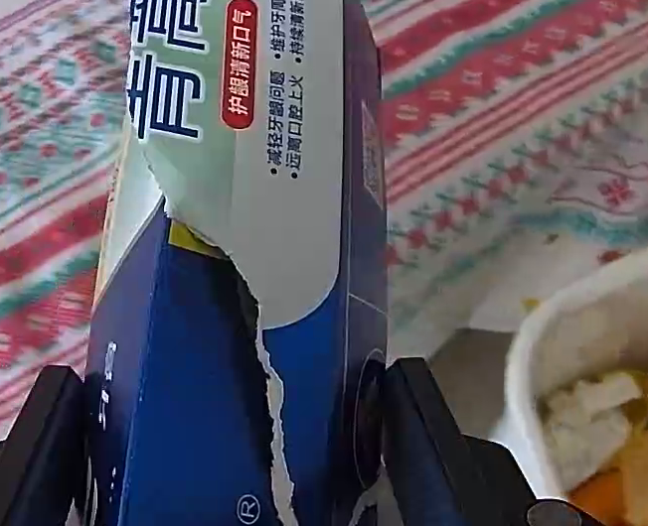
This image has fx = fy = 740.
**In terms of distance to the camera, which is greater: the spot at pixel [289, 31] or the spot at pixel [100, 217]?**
The spot at pixel [100, 217] is deeper.

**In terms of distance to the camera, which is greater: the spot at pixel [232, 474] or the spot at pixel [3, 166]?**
The spot at pixel [3, 166] is deeper.

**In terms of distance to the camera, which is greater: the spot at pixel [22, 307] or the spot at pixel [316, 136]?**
The spot at pixel [22, 307] is deeper.

